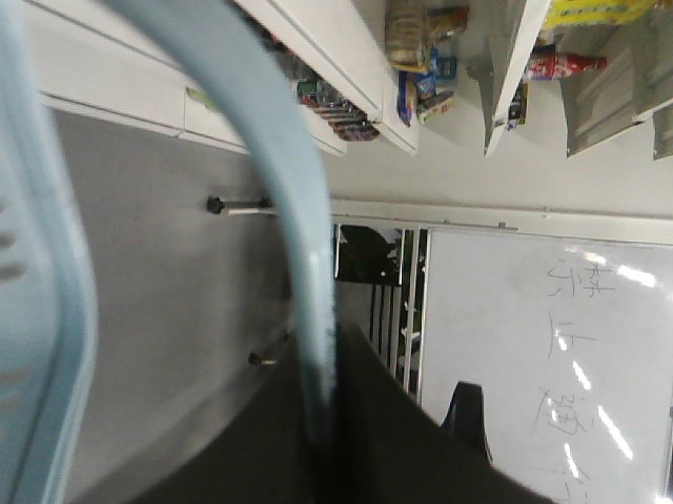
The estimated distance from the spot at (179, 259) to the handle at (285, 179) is 1.7 m.
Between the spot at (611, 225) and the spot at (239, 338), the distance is 1.5 m.
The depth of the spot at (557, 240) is 1.8 m.
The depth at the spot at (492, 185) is 2.2 m.
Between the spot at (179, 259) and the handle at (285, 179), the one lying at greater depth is the spot at (179, 259).
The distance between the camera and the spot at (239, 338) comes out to 2.1 m.
